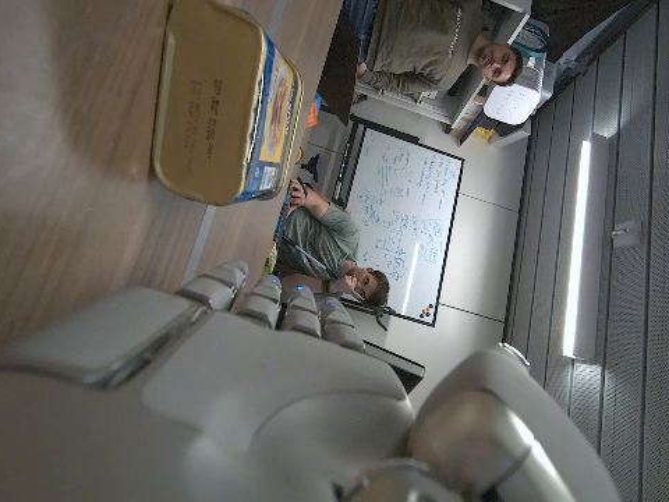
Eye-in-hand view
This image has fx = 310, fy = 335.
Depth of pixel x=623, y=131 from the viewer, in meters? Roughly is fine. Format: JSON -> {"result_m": 1.6}
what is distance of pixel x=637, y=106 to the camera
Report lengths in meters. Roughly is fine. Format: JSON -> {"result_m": 1.5}
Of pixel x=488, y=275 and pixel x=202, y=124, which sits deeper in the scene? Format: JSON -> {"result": "pixel x=488, y=275"}
